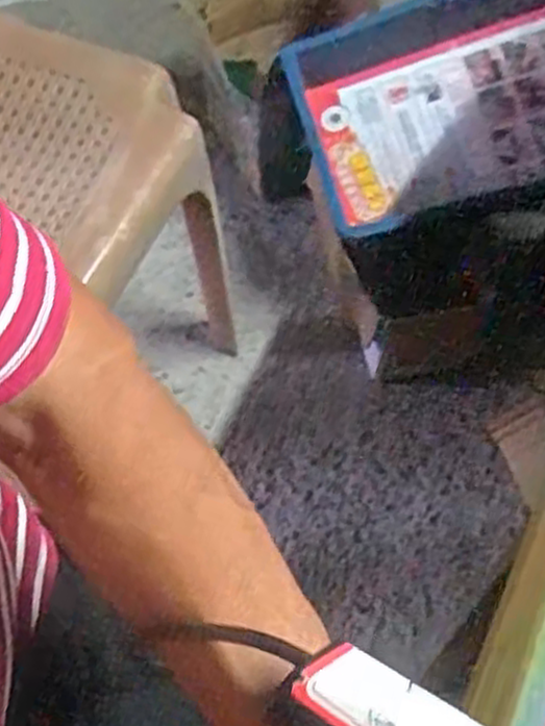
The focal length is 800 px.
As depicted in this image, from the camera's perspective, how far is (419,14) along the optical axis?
1067 millimetres

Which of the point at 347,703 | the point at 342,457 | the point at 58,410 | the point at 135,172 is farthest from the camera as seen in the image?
the point at 342,457

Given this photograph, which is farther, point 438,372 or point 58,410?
point 438,372

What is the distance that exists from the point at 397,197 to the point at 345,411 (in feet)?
0.886

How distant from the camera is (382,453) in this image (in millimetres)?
974

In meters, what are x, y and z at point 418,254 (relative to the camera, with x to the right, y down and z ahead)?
(0.178, -0.129, 0.998)

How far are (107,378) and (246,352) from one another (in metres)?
0.820

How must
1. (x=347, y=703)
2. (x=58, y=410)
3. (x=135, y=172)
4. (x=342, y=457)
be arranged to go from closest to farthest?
(x=347, y=703)
(x=58, y=410)
(x=135, y=172)
(x=342, y=457)

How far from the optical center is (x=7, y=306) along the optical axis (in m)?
0.230

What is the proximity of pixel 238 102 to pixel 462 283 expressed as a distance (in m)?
0.388

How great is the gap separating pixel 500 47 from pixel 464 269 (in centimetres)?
27.3

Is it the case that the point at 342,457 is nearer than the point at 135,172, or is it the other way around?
the point at 135,172

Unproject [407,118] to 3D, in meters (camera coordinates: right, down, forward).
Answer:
(0.167, -0.298, 1.031)

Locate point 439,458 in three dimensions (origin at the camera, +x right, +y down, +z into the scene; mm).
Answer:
(204, 119, 971)

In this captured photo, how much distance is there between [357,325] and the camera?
3.412 feet

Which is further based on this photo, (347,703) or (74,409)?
(74,409)

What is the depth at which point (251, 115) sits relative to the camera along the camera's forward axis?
1101 mm

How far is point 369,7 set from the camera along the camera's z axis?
106.6 cm

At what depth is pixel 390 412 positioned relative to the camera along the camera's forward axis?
100.2 cm

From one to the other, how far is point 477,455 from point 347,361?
20.6 centimetres

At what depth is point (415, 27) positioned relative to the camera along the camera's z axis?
1.091 meters

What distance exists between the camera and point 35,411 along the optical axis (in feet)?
0.834

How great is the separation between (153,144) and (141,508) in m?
0.521
